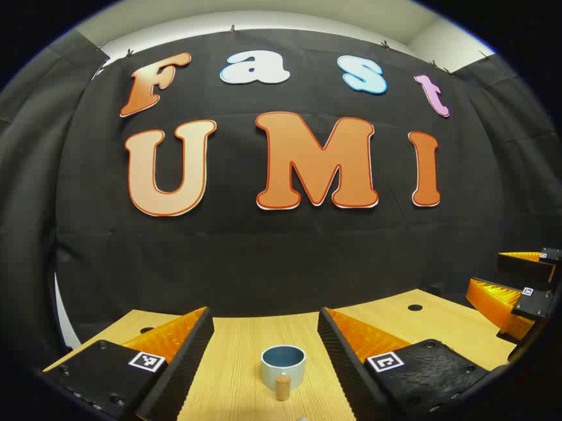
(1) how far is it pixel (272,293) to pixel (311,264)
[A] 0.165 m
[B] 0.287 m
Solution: A
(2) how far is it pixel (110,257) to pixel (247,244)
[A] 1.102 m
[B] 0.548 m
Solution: B
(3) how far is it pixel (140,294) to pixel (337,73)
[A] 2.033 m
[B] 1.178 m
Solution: B
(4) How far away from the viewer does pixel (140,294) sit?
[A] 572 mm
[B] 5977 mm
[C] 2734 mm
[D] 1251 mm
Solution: A
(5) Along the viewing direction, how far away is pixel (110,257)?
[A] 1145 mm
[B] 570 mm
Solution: B
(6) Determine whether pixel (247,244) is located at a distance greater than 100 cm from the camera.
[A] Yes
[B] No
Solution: B
